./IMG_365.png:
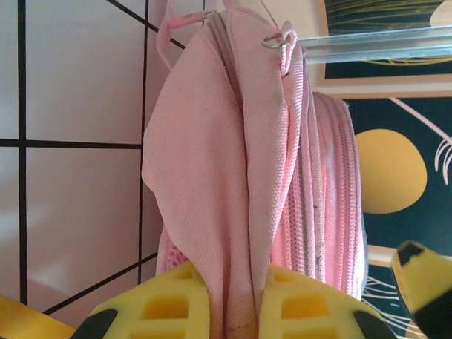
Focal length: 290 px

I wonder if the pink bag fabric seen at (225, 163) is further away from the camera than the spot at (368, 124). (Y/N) N
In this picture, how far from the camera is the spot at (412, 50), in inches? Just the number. 22.3
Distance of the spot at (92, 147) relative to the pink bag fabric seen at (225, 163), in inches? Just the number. 5.5
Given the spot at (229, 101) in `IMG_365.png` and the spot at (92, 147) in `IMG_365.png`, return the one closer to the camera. spot at (229, 101) in `IMG_365.png`
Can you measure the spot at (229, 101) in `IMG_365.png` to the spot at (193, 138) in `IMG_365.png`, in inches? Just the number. 0.7
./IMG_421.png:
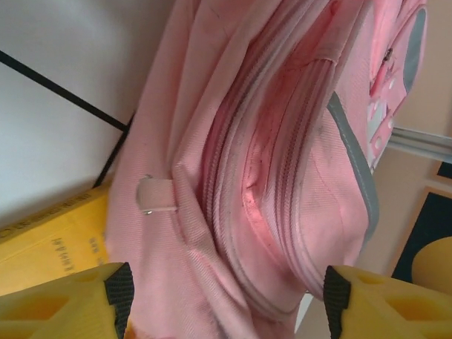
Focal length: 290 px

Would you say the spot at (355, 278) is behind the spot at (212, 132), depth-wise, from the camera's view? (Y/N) N
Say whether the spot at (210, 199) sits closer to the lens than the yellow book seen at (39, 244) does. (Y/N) Y
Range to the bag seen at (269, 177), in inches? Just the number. 5.0
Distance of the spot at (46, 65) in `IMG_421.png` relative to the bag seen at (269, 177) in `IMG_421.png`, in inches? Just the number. 4.4
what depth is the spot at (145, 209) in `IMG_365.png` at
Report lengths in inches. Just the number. 9.9
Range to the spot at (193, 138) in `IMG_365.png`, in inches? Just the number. 3.5
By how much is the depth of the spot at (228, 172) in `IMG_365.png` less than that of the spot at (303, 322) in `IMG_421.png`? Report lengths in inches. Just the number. 23.9
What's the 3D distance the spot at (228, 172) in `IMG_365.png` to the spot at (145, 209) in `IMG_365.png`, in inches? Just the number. 7.1
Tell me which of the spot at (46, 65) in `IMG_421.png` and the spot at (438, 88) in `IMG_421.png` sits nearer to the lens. spot at (46, 65) in `IMG_421.png`
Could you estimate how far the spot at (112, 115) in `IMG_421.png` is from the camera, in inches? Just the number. 6.4
